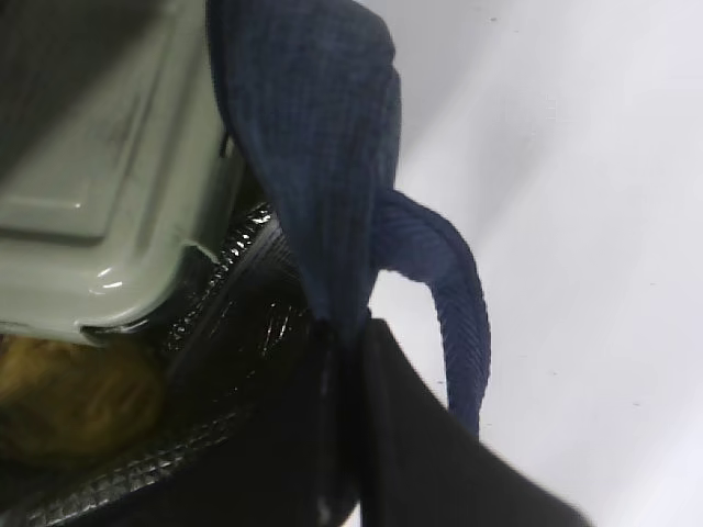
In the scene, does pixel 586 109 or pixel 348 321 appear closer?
pixel 348 321

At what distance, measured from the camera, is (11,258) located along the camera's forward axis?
218 millimetres

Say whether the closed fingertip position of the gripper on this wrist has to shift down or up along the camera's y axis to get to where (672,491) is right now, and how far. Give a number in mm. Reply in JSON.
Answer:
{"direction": "down", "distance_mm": 127}

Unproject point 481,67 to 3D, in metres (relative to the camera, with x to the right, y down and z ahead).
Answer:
(0.069, -0.095, 0.291)

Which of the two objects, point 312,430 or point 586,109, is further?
point 586,109

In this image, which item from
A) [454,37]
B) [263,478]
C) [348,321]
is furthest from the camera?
[454,37]

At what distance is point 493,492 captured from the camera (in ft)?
0.202

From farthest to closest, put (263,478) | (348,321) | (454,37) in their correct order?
(454,37) > (348,321) > (263,478)

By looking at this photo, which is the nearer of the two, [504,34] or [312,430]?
[312,430]

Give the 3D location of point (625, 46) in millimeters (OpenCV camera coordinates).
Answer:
(147, -107, 295)

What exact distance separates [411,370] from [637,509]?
321mm

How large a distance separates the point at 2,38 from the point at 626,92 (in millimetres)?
304

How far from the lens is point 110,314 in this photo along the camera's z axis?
216mm

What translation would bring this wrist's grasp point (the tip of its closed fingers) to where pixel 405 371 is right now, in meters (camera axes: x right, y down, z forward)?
(0.010, -0.003, -0.027)

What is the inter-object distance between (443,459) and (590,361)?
0.281m

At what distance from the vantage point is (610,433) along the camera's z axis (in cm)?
32.4

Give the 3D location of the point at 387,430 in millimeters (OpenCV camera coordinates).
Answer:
(5, 27, 77)

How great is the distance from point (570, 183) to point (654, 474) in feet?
0.611

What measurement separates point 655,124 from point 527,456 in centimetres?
20.3

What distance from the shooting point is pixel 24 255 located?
0.218 meters

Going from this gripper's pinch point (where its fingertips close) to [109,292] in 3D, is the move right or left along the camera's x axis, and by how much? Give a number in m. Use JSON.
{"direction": "left", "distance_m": 0.096}

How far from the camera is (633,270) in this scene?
31.1 cm

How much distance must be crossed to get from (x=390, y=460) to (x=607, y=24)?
297 mm

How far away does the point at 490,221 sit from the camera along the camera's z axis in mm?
302

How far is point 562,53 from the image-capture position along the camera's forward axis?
0.961 feet

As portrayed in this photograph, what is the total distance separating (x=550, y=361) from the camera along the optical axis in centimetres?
31.5

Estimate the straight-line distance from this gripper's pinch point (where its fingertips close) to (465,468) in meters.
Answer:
0.056
